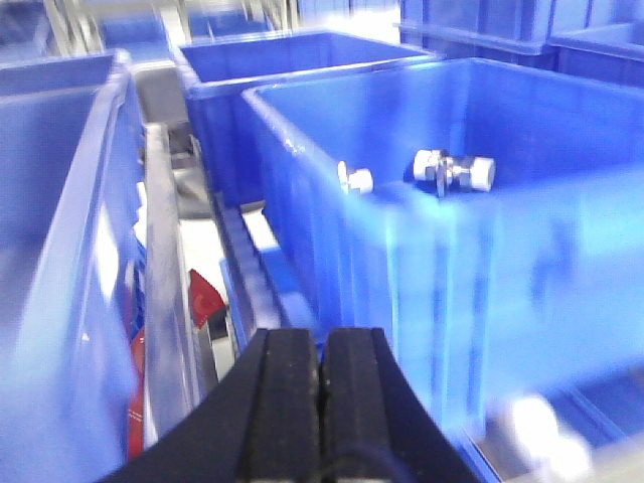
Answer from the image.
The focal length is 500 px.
the blue box near [523, 242] camera depth	26 centimeters
point [239, 463] distance from viewpoint	7 centimeters
far object point [337, 398] vs point [485, 267]	Point [485, 267]
dist point [485, 267] to the blue box near [523, 242]	2 centimeters
true distance point [239, 463] to point [337, 398]	2 centimeters
